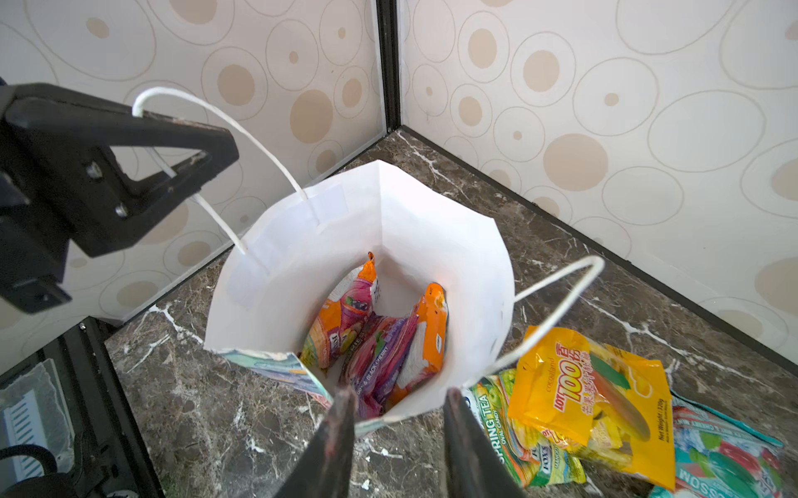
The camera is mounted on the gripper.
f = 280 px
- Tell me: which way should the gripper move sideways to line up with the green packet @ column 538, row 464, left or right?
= right
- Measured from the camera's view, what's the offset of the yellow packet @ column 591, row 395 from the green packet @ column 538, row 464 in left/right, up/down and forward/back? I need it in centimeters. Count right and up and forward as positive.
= (+5.9, +8.1, -0.6)
